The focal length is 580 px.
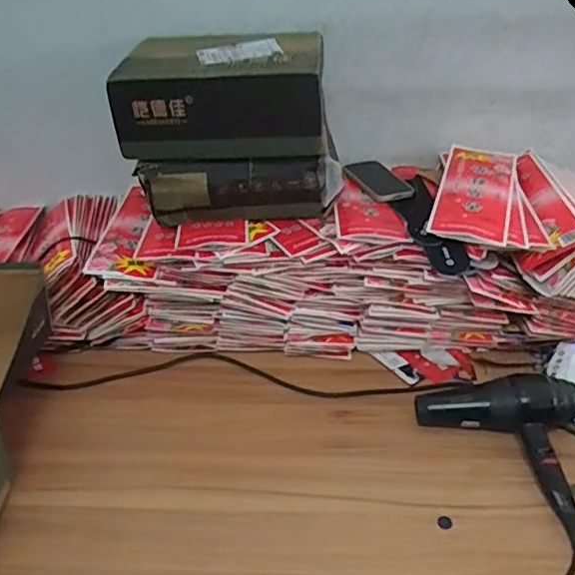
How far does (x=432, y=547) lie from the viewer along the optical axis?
2.466 ft

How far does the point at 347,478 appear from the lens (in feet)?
2.75

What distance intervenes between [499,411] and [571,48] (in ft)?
2.17

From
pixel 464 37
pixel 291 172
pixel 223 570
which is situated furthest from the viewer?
pixel 464 37

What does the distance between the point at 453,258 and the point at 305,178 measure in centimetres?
26.4

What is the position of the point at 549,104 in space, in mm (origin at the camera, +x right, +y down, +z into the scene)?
(489, -342, 1079)

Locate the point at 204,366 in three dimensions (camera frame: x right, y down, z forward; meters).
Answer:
(-0.149, 0.142, 1.026)

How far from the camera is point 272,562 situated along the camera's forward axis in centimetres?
73.3

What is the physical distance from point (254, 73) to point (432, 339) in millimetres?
539

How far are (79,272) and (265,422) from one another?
39.5 centimetres

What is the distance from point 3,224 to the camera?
114.9 cm

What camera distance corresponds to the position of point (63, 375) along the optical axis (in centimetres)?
101.4

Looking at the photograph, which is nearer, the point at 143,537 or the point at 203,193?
the point at 143,537

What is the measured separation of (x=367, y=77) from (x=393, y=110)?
0.268 ft

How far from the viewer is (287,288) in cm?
96.6

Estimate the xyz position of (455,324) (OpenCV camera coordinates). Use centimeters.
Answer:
(29.3, 6.5, 100.6)

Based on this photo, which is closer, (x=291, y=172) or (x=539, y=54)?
(x=291, y=172)

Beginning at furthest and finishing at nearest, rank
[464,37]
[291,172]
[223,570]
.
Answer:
[464,37]
[291,172]
[223,570]

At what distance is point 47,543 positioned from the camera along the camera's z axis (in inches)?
29.37

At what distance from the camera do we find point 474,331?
1.01m

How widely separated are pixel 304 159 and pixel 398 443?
465mm

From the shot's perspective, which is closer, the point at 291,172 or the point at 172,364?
the point at 291,172

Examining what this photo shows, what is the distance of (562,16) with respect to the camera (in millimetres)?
998
